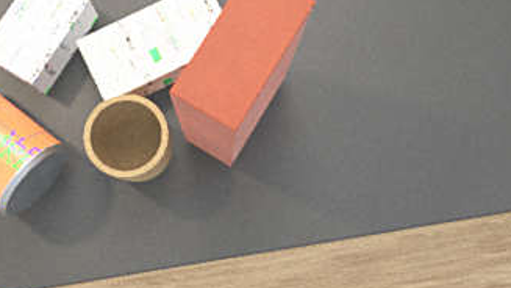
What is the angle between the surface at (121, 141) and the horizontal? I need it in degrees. 1
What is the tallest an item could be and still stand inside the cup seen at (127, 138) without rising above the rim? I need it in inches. 2
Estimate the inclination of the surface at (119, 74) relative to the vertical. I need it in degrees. 90
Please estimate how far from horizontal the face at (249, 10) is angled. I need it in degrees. 0
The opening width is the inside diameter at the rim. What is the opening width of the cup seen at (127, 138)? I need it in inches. 2
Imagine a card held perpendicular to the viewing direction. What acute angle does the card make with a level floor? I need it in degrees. 11
